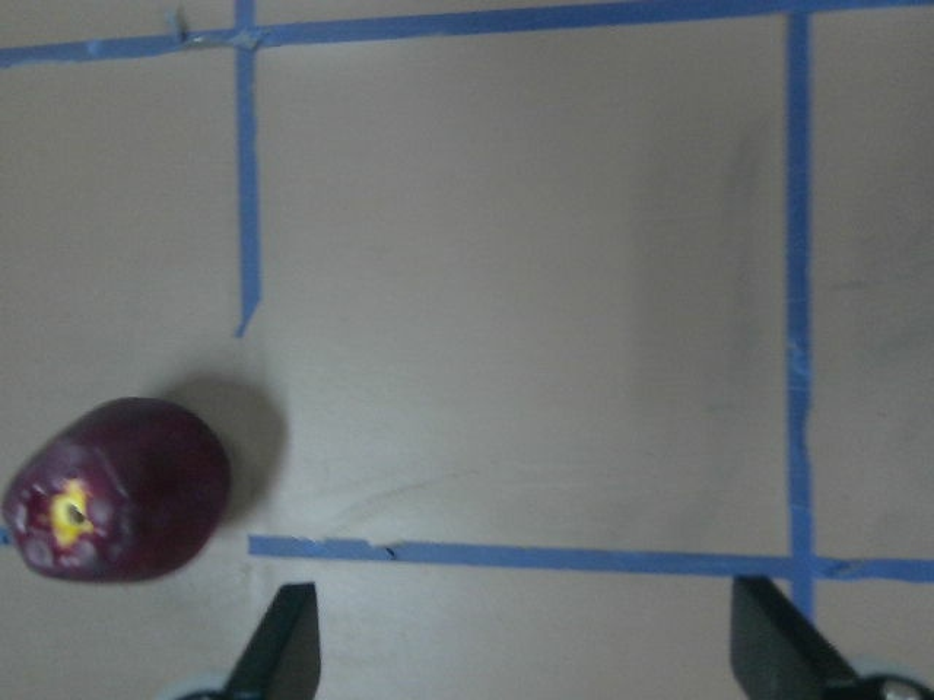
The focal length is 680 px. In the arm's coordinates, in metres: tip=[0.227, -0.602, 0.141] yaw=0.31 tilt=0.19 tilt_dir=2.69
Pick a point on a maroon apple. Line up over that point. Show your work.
Maroon apple: at (121, 499)
Spot straight below the gripper: (542, 484)
Gap right in the picture ≈ -0.159 m
Gap up in the picture ≈ 0.005 m (as if seen from straight overhead; perspective puts the point's pixel below the landing spot)
Picture right, in the arm's axes = (cos(yaw), sin(yaw)) = (cos(0.31), sin(0.31)) = (0.952, 0.305)
Picture up, in the arm's axes = (-sin(yaw), cos(yaw)) = (-0.305, 0.952)
Move = gap right * picture right + gap up * picture up = -0.159 * (0.952, 0.305) + 0.005 * (-0.305, 0.952) = (-0.153, -0.044) m
Target = tip + move = (0.227, -0.602) + (-0.153, -0.044) = (0.074, -0.646) m
Length of the move = sqrt((-0.153)^2 + (-0.044)^2) = 0.159 m
Lined up to begin with (within 0.02 m)? 0.159 >= 0.02, so no
